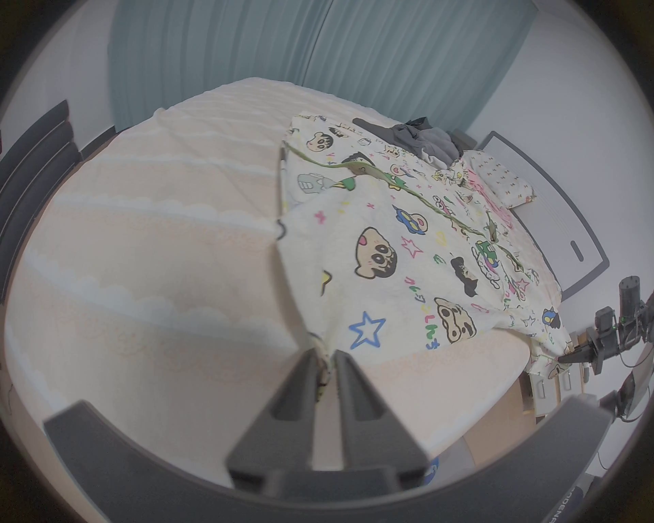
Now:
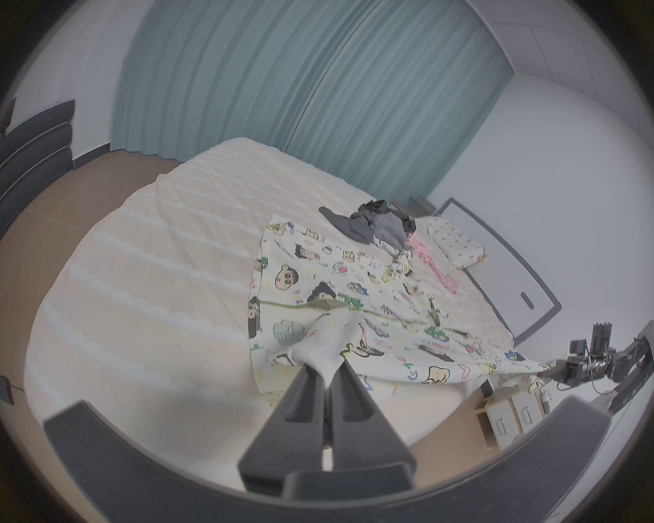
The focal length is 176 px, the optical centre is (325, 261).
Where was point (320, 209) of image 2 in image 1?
[354, 121]
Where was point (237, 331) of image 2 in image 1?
[257, 217]
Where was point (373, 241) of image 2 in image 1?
[421, 156]
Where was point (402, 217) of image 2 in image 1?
[449, 135]
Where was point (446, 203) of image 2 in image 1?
[488, 136]
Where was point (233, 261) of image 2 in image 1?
[251, 148]
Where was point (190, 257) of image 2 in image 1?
[193, 149]
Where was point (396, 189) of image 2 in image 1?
[431, 121]
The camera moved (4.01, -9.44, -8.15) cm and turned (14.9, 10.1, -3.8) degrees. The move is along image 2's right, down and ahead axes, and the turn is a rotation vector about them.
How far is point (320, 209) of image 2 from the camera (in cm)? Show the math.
Match in image 1: (354, 121)
Lens distortion: too large to triangulate
Depth by eye ~ 59.8 cm
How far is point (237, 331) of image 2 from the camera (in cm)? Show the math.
Match in image 1: (257, 217)
Lens distortion: too large to triangulate
Depth by eye ~ 20.1 cm
